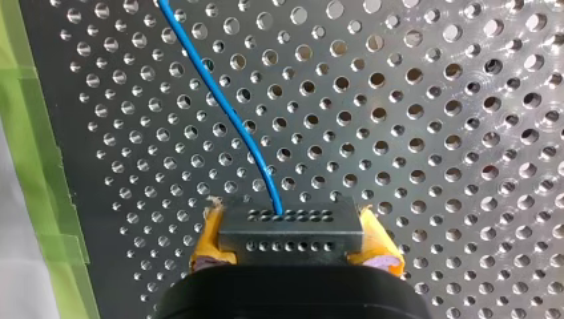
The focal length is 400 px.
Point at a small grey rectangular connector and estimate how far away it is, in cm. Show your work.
Location: (310, 235)
Edges: (220, 231), (362, 231)
Apparent span = 362 - 220 = 142 px
Actual span: about 4.2 cm
Distance = focal length * actual span / apparent span = 400 * 4.2 / 142 = 11.8 cm
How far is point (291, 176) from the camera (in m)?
0.26
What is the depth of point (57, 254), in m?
0.32
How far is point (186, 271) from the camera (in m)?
0.30
